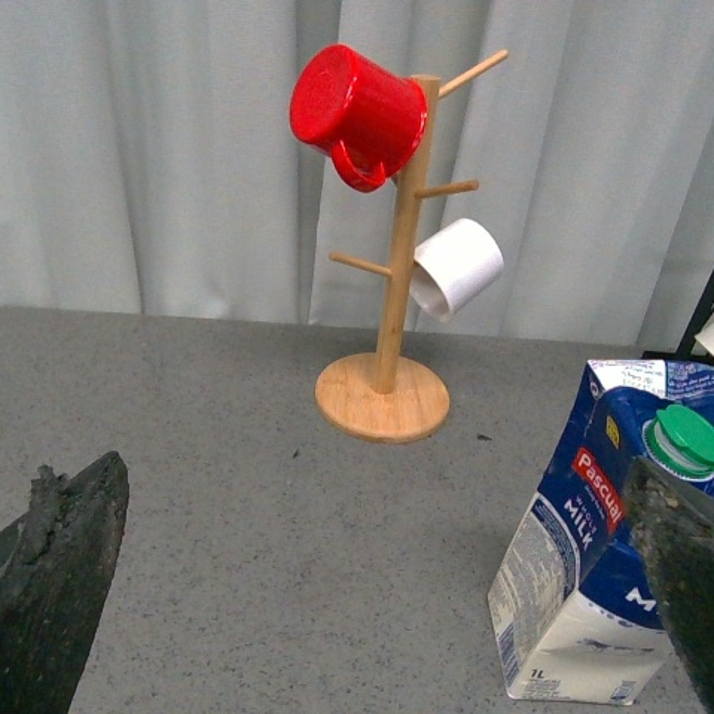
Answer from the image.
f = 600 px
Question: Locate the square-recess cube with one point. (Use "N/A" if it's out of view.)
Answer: N/A

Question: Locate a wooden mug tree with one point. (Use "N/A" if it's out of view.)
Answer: (x=390, y=298)

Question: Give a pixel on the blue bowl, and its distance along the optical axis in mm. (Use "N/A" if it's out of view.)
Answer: N/A

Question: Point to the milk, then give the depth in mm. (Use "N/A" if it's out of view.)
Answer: (x=615, y=558), 265 millimetres

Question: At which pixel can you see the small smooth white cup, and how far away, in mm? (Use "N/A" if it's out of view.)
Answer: (x=458, y=268), 495 millimetres

